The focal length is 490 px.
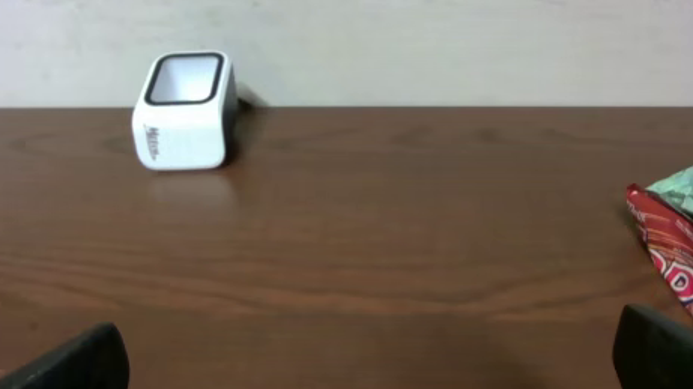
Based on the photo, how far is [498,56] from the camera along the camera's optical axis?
0.570 m

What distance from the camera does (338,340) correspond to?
306 mm

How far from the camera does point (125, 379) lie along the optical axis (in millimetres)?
98

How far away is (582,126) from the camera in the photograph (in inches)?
21.32

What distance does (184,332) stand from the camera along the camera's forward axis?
1.040 ft

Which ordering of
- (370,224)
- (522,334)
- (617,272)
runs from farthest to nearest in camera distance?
1. (370,224)
2. (617,272)
3. (522,334)

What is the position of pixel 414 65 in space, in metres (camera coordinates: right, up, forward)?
(0.083, 0.157, 0.586)

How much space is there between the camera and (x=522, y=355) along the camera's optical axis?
0.949ft

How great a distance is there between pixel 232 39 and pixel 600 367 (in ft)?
1.674

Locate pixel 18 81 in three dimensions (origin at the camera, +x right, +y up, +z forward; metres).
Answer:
(-0.432, 0.149, 0.645)

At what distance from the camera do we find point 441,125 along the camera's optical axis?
1.828 ft

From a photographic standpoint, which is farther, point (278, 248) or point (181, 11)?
point (181, 11)

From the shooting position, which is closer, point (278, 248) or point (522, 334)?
point (522, 334)

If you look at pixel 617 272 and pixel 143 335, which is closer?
pixel 143 335

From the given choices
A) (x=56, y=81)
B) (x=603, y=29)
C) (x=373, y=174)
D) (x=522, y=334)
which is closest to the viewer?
(x=522, y=334)

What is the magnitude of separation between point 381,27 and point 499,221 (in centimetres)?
28.6

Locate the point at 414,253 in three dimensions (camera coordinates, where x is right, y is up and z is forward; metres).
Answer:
(0.052, -0.044, 0.371)

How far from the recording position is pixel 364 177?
1.533 feet

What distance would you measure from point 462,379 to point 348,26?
42.4 cm

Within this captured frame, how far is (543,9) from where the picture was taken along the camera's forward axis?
0.536m

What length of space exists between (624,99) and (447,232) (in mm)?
357

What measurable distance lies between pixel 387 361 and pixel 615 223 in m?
0.230

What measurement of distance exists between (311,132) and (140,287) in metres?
0.267
